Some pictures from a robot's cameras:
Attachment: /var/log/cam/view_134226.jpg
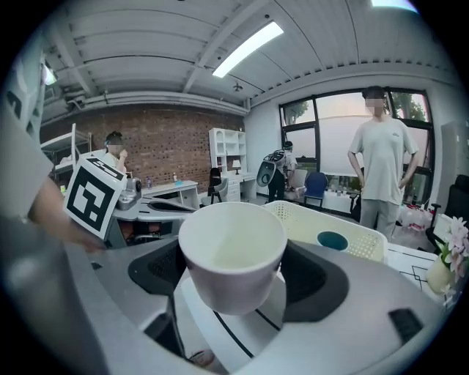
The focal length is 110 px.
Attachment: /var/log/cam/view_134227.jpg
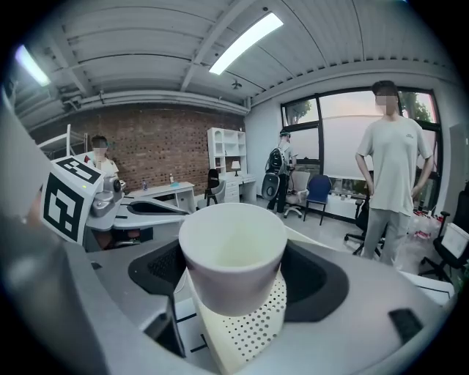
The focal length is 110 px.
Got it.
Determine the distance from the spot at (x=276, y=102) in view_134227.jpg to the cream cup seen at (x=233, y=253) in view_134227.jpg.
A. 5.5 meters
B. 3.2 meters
B
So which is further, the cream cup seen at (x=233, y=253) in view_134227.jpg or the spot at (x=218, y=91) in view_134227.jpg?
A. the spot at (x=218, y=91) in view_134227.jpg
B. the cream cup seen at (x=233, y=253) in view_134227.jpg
A
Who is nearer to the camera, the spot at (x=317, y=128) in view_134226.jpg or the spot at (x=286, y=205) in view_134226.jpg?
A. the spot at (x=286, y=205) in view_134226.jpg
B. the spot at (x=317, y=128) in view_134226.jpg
A
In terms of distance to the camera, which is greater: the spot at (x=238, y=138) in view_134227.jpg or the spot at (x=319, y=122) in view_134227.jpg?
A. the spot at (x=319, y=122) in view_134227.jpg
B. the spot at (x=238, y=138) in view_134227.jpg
B
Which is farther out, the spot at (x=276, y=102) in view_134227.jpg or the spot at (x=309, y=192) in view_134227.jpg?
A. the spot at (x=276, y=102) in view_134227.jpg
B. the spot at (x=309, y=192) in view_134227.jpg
A
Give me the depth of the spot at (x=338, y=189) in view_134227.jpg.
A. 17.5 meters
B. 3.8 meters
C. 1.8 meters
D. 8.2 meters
C
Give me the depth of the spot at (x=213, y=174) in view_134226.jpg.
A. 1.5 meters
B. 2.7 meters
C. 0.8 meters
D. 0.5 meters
B
